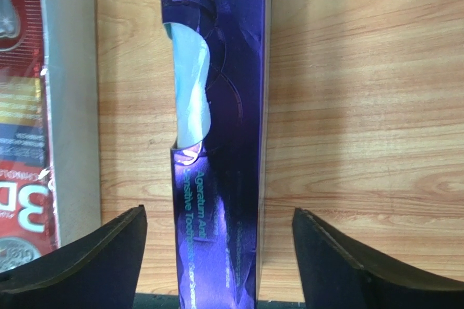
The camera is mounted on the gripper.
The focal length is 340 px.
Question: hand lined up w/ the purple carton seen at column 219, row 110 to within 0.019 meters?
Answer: no

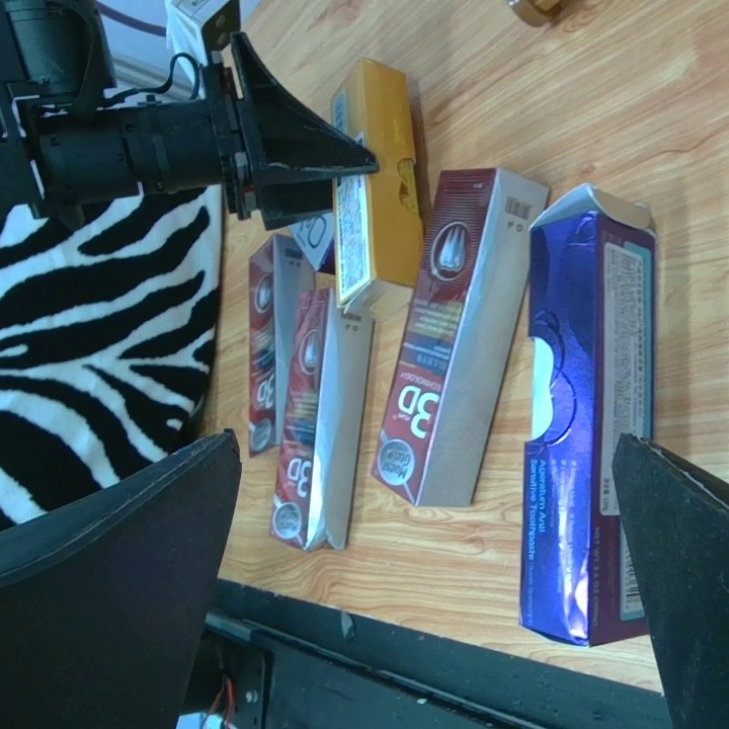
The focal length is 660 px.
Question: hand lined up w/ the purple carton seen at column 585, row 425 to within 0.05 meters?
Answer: no

